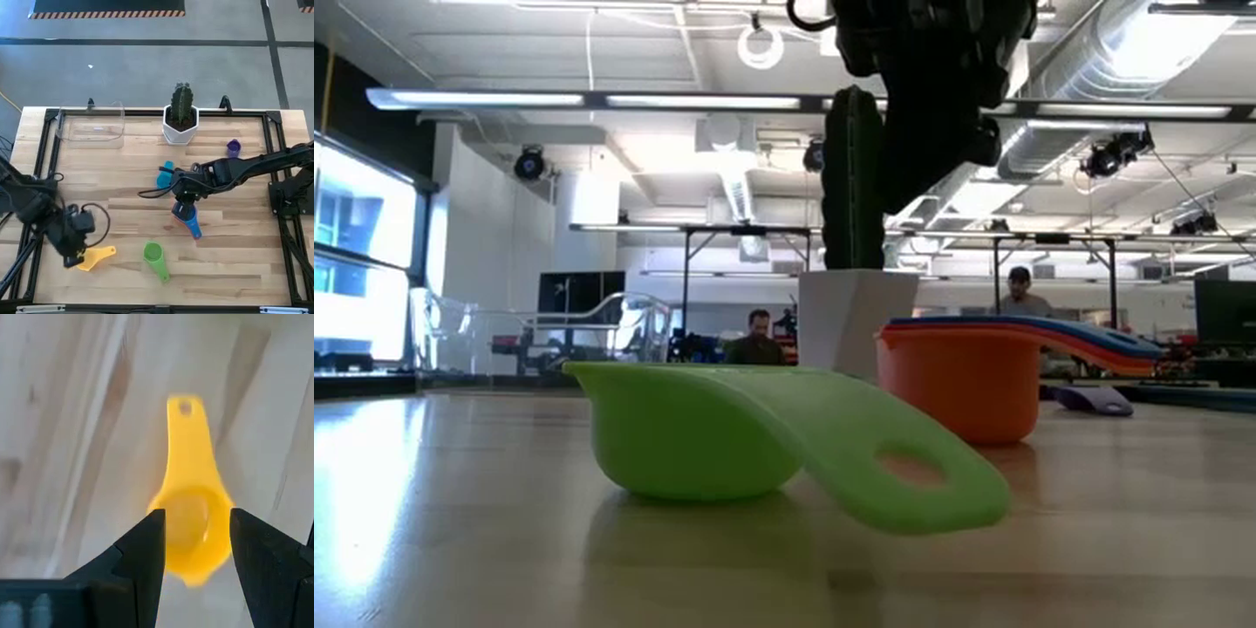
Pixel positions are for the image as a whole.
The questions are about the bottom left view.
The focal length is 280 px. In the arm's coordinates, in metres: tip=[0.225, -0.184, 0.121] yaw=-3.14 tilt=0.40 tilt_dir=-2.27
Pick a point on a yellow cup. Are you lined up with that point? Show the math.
Yellow cup: pixel (190, 523)
Going straight down, the gripper lands at: (145, 489)
Offset right in the image ≈ 0.033 m
Offset up in the image ≈ -0.028 m
Image right, in the arm's axes = (cos(yaw), sin(yaw)) = (cos(-3.14), sin(-3.14)) = (-1.000, -0.002)
Image up, in the arm's axes = (-sin(yaw), cos(yaw)) = (0.002, -1.000)
Move = offset right * image right + offset up * image up = 0.033 * (-1.000, -0.002) + (-0.028) * (0.002, -1.000) = (-0.033, 0.028) m
New position = tip + move = (0.225, -0.184) + (-0.033, 0.028) = (0.192, -0.156) m
Length of the move = sqrt((-0.033)^2 + 0.028^2) = 0.043 m
Lined up (within 0.02 m)? 0.043 >= 0.02, so no
